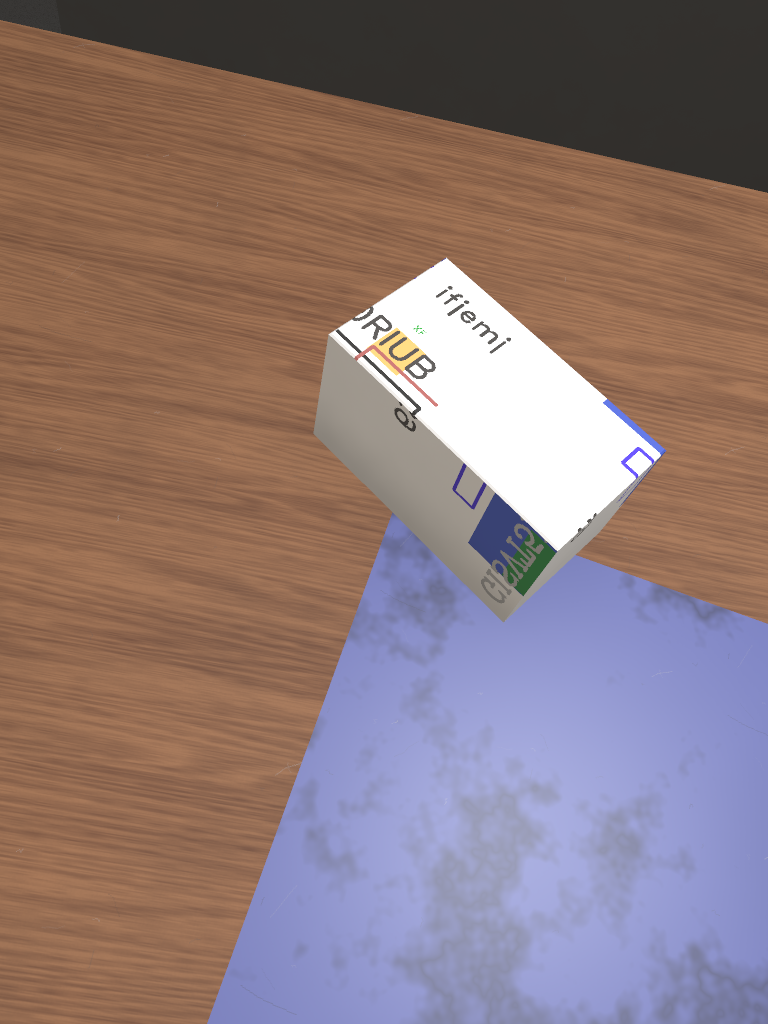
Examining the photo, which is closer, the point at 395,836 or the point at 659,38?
the point at 395,836

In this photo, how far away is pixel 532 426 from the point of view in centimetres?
34.2

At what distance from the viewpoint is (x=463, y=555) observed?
0.374 m

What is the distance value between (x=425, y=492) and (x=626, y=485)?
80mm

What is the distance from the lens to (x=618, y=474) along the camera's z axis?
338 mm

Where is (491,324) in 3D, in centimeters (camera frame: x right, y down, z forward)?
(4.4, -7.6, 36.3)

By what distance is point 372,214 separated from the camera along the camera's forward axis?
48.4 centimetres

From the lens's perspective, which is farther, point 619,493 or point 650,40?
point 650,40

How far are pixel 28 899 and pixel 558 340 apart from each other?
344mm

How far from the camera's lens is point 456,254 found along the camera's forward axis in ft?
1.574

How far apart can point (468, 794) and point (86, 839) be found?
142 mm

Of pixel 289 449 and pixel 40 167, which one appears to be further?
pixel 40 167

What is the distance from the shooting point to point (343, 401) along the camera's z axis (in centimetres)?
37.2

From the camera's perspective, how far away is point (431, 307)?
0.362m

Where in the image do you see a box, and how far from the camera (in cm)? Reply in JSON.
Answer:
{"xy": [476, 434], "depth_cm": 33.7}

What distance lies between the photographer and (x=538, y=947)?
326mm

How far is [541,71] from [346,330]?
45.9cm

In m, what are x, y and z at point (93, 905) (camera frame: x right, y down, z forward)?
(-0.101, 0.137, 0.311)
